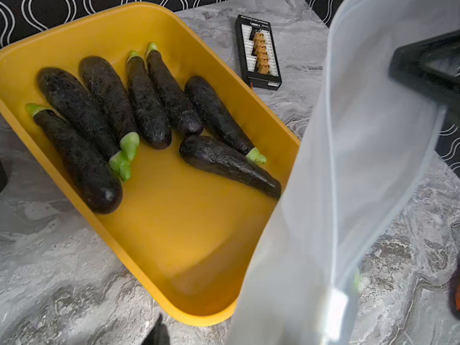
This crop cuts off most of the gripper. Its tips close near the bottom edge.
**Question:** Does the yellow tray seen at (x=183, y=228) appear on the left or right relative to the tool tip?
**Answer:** left

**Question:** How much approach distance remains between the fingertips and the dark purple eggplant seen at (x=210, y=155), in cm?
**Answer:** 26.0

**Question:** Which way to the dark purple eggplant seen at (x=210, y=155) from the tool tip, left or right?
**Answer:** left

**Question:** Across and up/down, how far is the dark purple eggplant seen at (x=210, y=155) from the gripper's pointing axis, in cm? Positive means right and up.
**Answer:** (-2.5, -3.5)

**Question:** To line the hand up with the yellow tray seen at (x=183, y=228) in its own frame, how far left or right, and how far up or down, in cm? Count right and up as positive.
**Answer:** (-5.8, -10.8)

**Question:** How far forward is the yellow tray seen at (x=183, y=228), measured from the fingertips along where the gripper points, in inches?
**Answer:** 8.5

